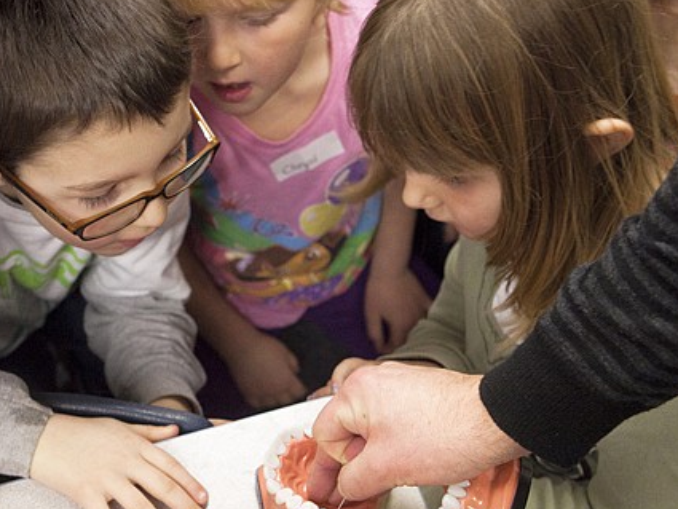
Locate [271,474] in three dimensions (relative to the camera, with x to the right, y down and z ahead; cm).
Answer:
(-5, 18, 81)

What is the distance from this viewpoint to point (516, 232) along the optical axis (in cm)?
93

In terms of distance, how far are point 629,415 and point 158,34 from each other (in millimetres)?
501

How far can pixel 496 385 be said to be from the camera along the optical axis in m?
0.77

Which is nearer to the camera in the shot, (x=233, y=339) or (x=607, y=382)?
(x=607, y=382)

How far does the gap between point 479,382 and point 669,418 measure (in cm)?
20

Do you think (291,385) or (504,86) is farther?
(291,385)

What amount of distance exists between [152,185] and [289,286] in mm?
473

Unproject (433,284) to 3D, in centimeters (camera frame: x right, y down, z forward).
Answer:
(14, 4, 151)

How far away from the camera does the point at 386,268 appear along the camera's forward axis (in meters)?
1.43

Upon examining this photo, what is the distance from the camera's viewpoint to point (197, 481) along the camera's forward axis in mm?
842

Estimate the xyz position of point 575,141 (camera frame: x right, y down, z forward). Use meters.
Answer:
(0.20, -0.09, 0.89)

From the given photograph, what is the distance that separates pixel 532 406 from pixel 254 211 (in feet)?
2.07

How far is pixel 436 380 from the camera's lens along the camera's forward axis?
82 centimetres

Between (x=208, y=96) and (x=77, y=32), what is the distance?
1.06ft

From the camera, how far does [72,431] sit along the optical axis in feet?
2.88

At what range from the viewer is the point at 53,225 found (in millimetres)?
981

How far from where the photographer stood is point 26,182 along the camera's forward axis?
3.01ft

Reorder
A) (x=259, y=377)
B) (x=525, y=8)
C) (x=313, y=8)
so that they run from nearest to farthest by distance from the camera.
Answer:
(x=525, y=8), (x=313, y=8), (x=259, y=377)

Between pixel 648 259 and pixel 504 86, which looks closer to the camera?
pixel 648 259

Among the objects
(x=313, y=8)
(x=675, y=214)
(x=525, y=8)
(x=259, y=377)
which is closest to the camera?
(x=675, y=214)

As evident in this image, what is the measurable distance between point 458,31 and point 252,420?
370mm

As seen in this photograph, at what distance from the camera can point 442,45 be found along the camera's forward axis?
2.79 feet
